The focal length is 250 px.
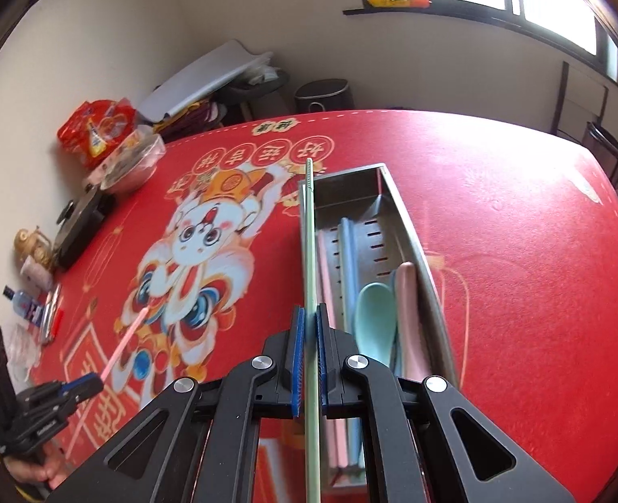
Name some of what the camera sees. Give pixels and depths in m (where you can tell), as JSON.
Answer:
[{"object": "green chopstick", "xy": [309, 244]}, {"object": "teal spoon", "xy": [374, 317], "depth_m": 0.187}]

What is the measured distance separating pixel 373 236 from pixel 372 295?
0.08 metres

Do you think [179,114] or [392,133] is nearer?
[392,133]

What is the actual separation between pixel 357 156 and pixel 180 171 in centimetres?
36.5

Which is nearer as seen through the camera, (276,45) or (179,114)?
(179,114)

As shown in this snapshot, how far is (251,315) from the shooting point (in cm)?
23.4

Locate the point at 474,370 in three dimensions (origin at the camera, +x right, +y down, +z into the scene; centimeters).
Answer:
(13.4, 9.5, 15.1)

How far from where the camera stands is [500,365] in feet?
0.47

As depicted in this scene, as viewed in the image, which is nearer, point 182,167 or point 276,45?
point 182,167

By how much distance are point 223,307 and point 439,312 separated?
0.667ft

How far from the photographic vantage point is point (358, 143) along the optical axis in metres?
0.35

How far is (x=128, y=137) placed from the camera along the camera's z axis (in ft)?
1.97

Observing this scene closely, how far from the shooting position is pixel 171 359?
0.22 m

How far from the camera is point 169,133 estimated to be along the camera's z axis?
27.26 inches

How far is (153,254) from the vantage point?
1.082 ft

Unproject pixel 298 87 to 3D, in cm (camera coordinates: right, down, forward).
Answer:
(-5.1, -80.1, 103.2)

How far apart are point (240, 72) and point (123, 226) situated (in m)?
0.77

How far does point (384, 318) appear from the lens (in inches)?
7.31
